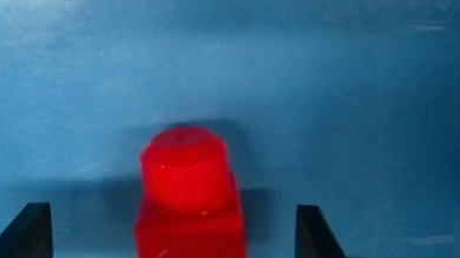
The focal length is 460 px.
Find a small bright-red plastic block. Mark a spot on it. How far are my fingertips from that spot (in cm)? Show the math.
Where the fingertips would meet: pixel (172, 236), depth ≈ 16.4 cm
Small bright-red plastic block: pixel (192, 253), depth ≈ 13.0 cm
Ahead = object depth - fingertip depth = 13.0 - 16.4 = -3.4 cm
Right of the fingertips ≈ 0.8 cm
Down from the fingertips ≈ -0.8 cm
Straight-line distance = √(ahead² + right² + down²) = √((-3.4)² + 0.8² + (-0.8)²) = 3.6 cm
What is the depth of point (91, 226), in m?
0.162
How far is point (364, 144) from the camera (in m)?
0.157
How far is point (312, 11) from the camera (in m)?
0.148
